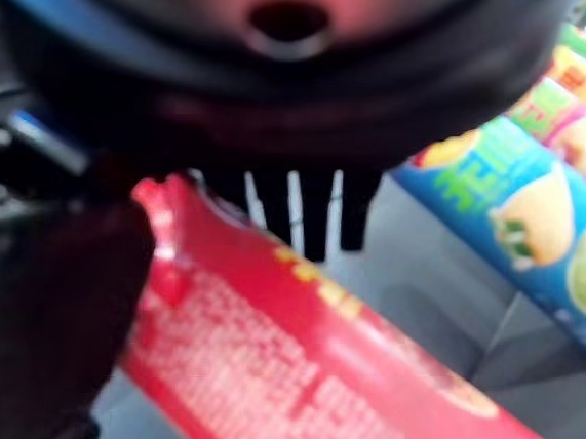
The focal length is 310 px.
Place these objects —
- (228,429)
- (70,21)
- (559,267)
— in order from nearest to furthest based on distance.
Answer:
(70,21) < (228,429) < (559,267)

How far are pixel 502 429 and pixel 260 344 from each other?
64mm

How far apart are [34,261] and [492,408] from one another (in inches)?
4.19

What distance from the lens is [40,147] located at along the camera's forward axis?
0.06 metres

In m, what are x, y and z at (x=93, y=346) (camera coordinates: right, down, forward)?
(-0.042, 0.027, 0.066)

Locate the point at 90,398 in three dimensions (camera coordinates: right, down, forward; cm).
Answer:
(-4.6, 4.1, 7.0)

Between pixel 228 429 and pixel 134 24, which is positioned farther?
pixel 228 429

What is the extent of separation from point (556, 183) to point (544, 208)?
1.3 cm

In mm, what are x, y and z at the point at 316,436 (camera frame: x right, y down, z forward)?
(5, 50, 69)

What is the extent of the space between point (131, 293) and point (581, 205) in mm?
179

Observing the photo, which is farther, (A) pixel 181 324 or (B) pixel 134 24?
(A) pixel 181 324

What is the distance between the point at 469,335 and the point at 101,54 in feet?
0.95

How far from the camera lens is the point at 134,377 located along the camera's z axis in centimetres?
8.2

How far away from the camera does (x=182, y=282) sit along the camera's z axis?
3.29 inches

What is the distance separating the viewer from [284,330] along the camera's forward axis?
7.7 cm

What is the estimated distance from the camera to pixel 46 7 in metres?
0.04

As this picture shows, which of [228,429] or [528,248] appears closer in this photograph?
[228,429]

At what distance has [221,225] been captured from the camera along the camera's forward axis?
0.294 feet

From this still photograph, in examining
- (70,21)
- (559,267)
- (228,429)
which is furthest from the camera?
(559,267)

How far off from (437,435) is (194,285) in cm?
7.0

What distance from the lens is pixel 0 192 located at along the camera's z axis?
0.178 ft

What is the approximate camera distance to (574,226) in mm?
133

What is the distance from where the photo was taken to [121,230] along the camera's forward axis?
63 mm
